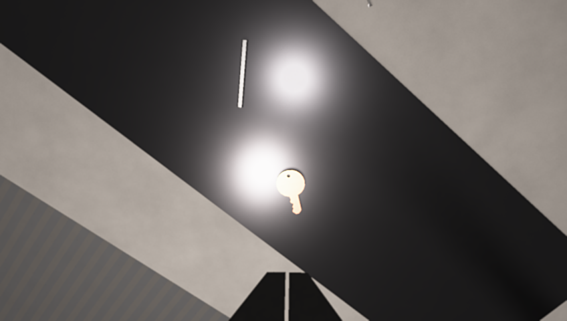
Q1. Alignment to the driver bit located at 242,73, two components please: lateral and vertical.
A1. 4.3 centimeters left; 1.0 centimeters up

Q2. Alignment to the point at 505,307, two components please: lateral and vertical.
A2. 23.2 centimeters right; 23.7 centimeters down

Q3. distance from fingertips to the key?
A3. roughly 28.3 centimeters

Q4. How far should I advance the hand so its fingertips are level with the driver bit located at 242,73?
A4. roughly 27.0 centimeters

